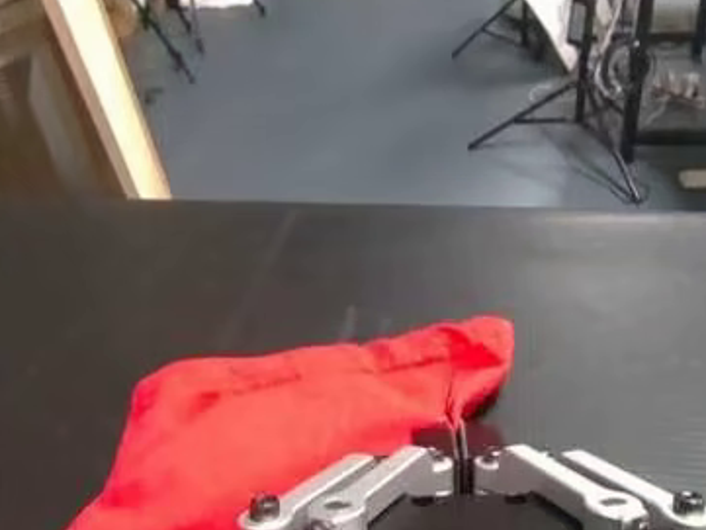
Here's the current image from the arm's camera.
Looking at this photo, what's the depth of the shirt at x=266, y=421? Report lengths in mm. About 245 mm from the camera.
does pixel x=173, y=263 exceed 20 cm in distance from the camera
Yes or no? Yes
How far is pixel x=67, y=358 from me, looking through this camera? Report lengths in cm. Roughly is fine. Around 28 cm.
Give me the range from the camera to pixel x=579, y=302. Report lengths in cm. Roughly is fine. Roughly 27 cm from the viewpoint.
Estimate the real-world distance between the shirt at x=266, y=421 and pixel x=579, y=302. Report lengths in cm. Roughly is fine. Best guess: 14 cm.
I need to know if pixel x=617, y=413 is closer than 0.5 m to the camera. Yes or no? Yes
